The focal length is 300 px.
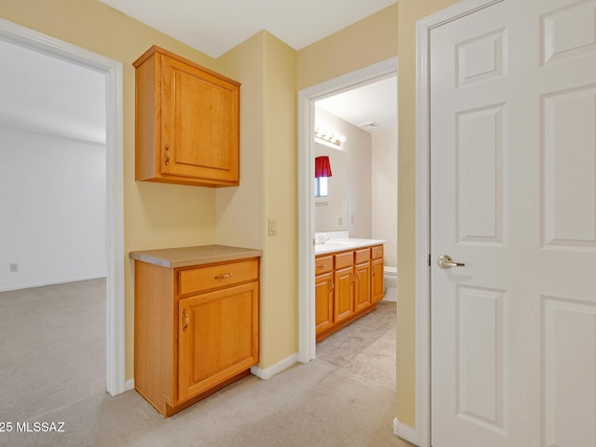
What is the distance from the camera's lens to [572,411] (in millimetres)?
1092

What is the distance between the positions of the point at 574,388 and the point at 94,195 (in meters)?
6.76

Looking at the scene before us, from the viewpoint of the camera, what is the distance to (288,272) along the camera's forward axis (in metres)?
2.37

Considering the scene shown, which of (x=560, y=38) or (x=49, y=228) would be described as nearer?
(x=560, y=38)

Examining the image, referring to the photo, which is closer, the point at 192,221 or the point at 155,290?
the point at 155,290

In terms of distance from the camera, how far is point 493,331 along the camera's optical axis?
1259 millimetres

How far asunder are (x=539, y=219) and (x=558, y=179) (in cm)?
17

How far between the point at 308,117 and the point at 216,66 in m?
0.92

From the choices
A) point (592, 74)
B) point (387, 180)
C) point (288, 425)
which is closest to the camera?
point (592, 74)

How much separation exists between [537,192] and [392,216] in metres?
3.54

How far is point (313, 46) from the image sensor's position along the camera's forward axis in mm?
2315

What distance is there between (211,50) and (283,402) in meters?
2.64

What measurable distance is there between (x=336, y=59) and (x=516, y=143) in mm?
1442

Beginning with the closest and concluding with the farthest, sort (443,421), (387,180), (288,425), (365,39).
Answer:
(443,421) → (288,425) → (365,39) → (387,180)

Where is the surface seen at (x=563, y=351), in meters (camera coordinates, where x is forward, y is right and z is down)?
(1.11, 1.02, 0.49)

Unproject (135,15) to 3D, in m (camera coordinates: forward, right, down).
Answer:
(2.00, -1.06, -1.37)

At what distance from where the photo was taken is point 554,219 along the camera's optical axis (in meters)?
1.13

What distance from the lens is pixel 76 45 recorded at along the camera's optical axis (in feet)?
5.93

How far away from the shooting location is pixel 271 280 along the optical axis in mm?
2220

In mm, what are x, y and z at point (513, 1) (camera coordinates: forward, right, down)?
(1204, 898, -923)

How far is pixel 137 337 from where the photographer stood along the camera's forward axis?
2.02 meters

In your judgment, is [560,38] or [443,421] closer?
[560,38]

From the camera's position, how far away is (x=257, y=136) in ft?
7.21
